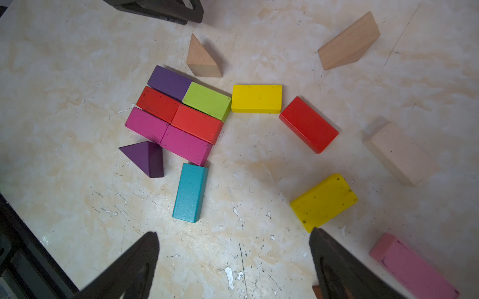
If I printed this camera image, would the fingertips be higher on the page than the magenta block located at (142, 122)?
no
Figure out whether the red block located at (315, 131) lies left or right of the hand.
right
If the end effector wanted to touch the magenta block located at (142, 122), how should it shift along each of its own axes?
0.125 metres to the left, then 0.010 metres up, then 0.151 metres forward
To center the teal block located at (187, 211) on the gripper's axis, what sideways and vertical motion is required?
0.056 metres to the left, then 0.066 metres down
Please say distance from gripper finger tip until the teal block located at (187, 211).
0.118 metres
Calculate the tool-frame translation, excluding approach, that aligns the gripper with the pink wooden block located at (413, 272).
0.166 metres to the right, then 0.082 metres down
